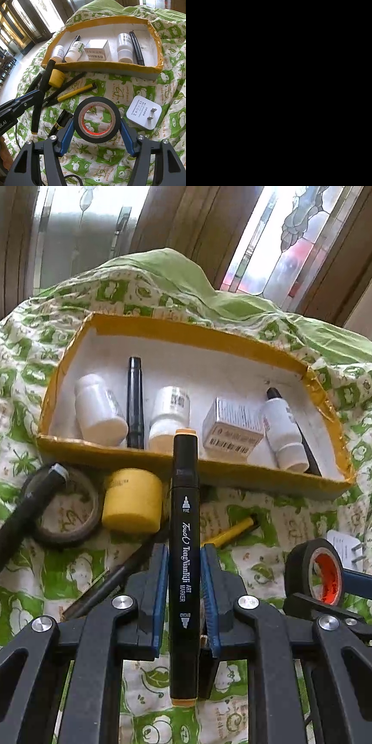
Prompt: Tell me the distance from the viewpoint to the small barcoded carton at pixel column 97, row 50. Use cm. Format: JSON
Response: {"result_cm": 16.3}

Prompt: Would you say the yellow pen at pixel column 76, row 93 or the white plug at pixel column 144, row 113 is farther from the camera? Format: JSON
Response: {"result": "yellow pen"}

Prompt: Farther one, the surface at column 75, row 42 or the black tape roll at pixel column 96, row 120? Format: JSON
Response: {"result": "surface at column 75, row 42"}

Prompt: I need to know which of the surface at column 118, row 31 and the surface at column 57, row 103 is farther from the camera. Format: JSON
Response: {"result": "surface at column 118, row 31"}

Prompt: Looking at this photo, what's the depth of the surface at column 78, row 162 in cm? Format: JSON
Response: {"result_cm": 11.4}

